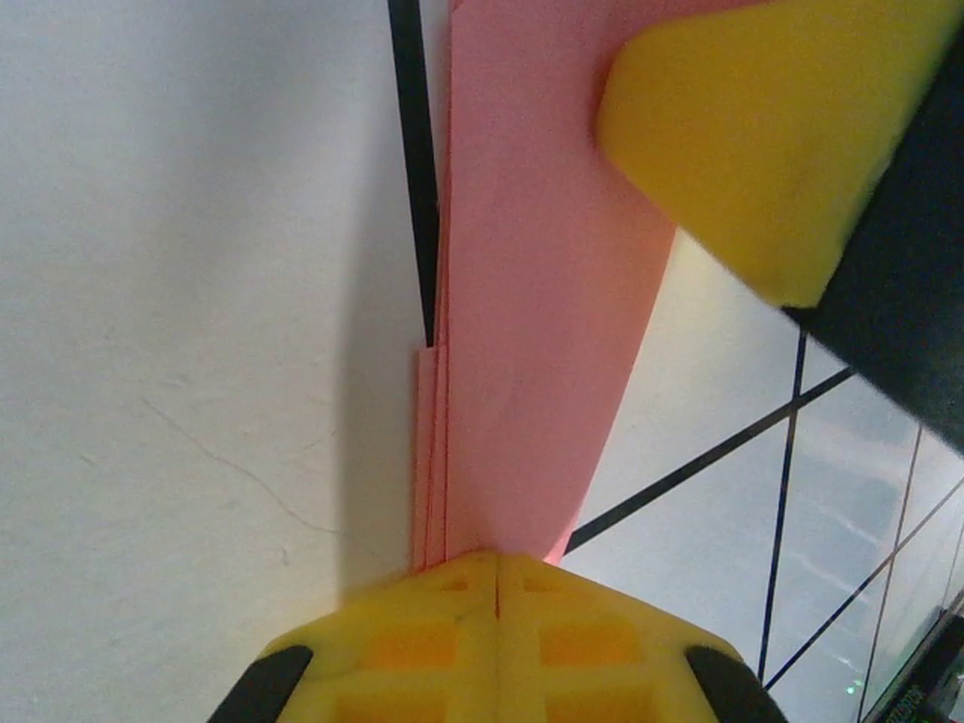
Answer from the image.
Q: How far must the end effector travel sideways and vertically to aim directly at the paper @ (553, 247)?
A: Shift 0.4 in to the right and 1.9 in up.
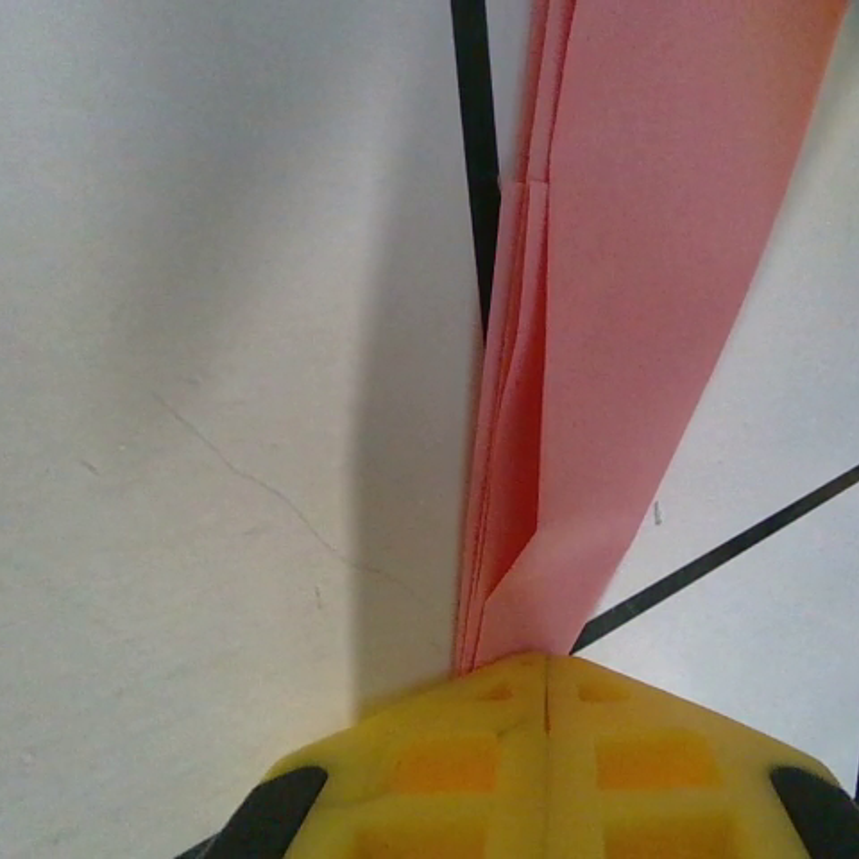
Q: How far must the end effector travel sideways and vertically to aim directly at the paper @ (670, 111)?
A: Shift 0.6 in to the right and 2.7 in up.
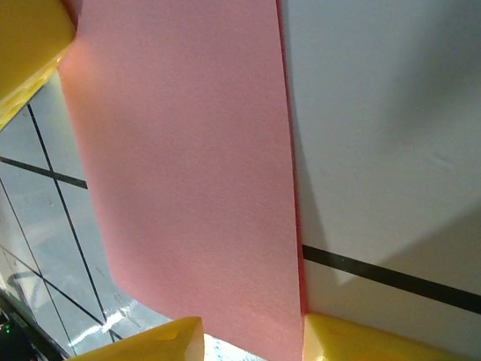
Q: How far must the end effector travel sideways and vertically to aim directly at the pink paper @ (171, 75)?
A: Shift 0.8 in to the left and 2.5 in up.
